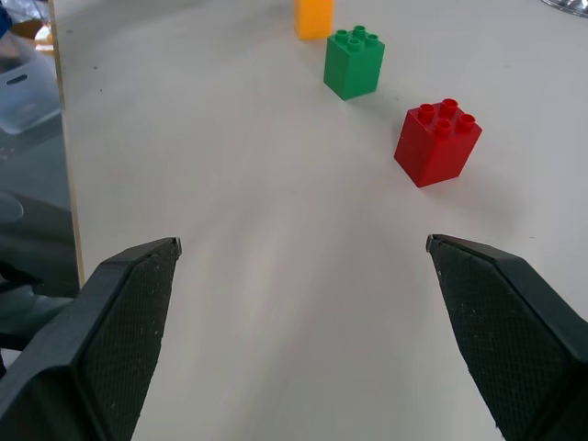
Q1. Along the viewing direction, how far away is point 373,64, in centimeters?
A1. 27.2 centimeters

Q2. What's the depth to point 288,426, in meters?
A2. 0.141 meters

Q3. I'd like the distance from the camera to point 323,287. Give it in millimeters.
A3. 183 millimeters

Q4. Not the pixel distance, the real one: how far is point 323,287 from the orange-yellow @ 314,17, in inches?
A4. 10.4 inches

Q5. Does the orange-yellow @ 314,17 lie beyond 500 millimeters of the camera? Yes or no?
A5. no

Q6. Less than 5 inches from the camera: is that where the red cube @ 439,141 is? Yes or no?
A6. no

